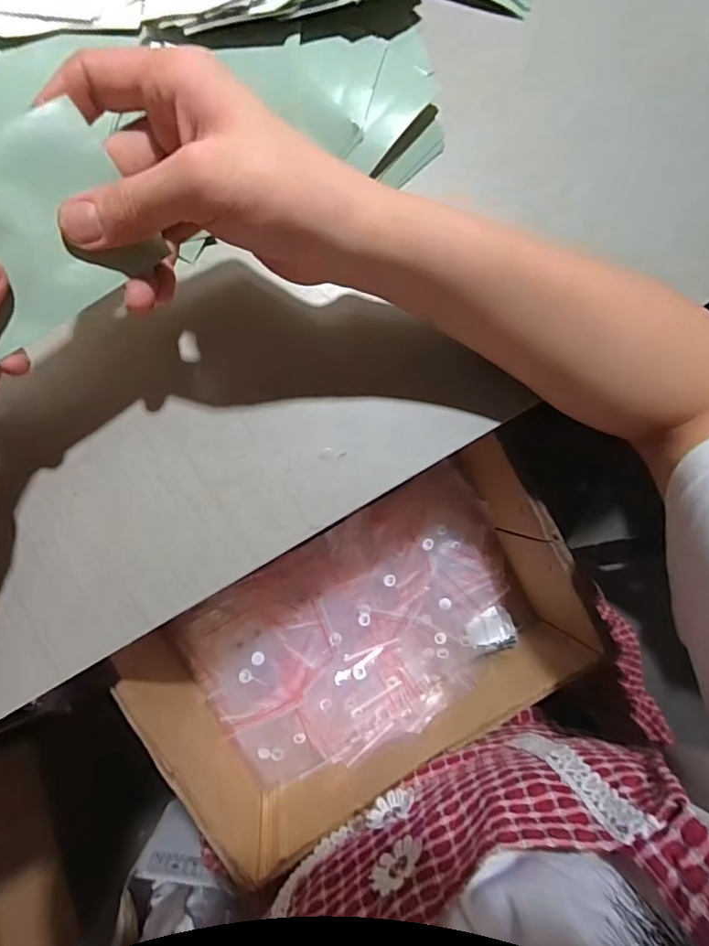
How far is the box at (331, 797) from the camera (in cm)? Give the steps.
Opposite edges: (166, 782), (564, 540)
True size ≈ 36.0 cm
Size in the image = √((564 − 166)² + (782 − 540)²) = 466 px
Focal length ≈ 510 px
Depth = focal length × true size / size in the image = 510 × 36.0 / 466 = 39.4 cm
